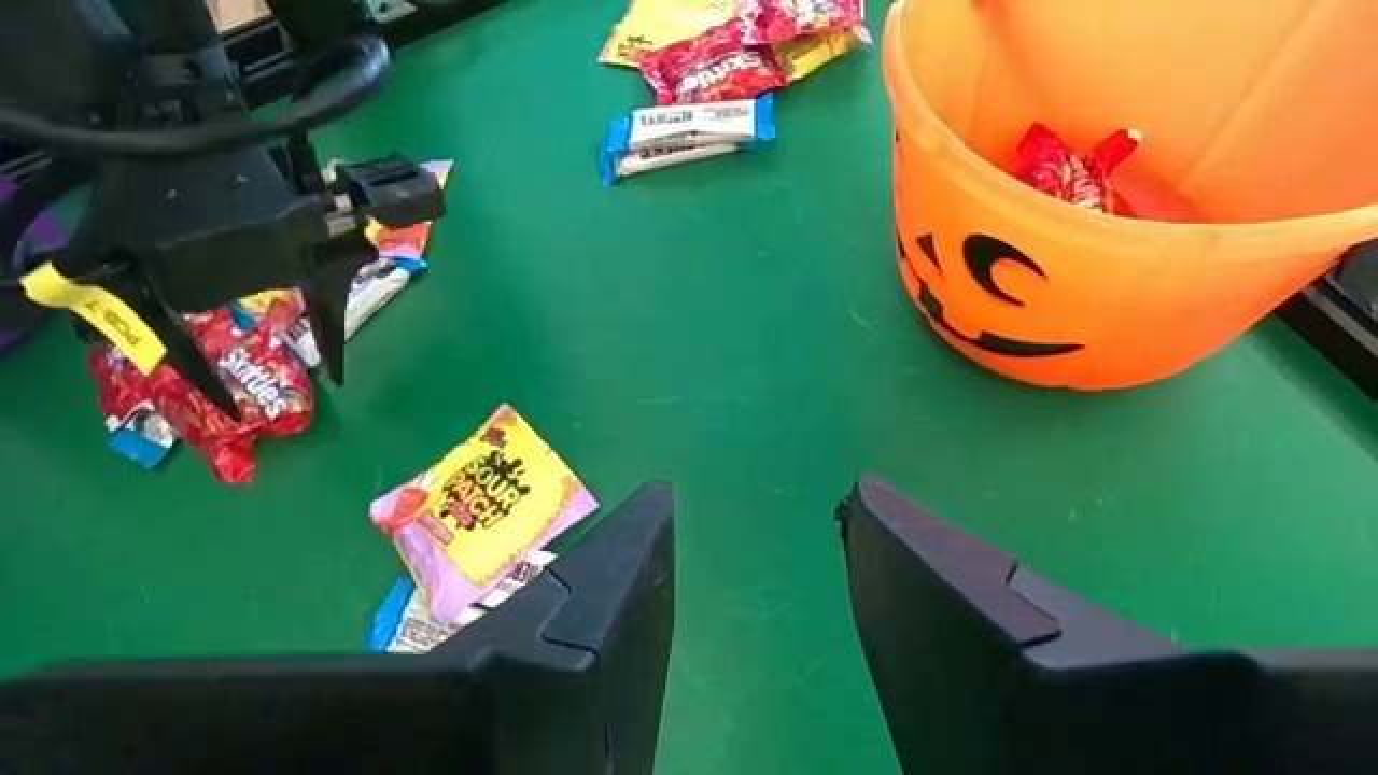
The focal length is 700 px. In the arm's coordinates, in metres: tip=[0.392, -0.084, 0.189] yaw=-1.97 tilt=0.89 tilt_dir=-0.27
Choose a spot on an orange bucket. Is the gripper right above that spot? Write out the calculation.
Orange bucket: at (1084, 298)
Where the gripper would land: (803, 673)
Offset right in the picture ≈ 0.100 m
Offset up in the picture ≈ 0.099 m
Picture right, in the arm's axes = (cos(yaw), sin(yaw)) = (cos(-1.97), sin(-1.97)) = (-0.389, -0.921)
Picture up, in the arm's axes = (-sin(yaw), cos(yaw)) = (0.921, -0.389)
Move = offset right × picture right + offset up × picture up = 0.100 × (-0.389, -0.921) + 0.099 × (0.921, -0.389) = (0.052, -0.131) m
New position = tip + move = (0.392, -0.084) + (0.052, -0.131) = (0.444, -0.215) m
Length of the move = √(0.052² + (-0.131)²) = 0.141 m
Lined up (within 0.02 m)? 0.141 ≥ 0.02, so no
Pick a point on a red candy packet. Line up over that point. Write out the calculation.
Red candy packet: at (1069, 173)
Where the gripper would land: (803, 673)
Offset right in the picture ≈ 0.143 m
Offset up in the picture ≈ 0.215 m
Picture right, in the arm's axes = (cos(yaw), sin(yaw)) = (cos(-1.97), sin(-1.97)) = (-0.389, -0.921)
Picture up, in the arm's axes = (-sin(yaw), cos(yaw)) = (0.921, -0.389)
Move = offset right × picture right + offset up × picture up = 0.143 × (-0.389, -0.921) + 0.215 × (0.921, -0.389) = (0.142, -0.215) m
New position = tip + move = (0.392, -0.084) + (0.142, -0.215) = (0.534, -0.299) m
Length of the move = √(0.142² + (-0.215)²) = 0.258 m
Lined up to begin with (within 0.02 m)? 0.258 ≥ 0.02, so no
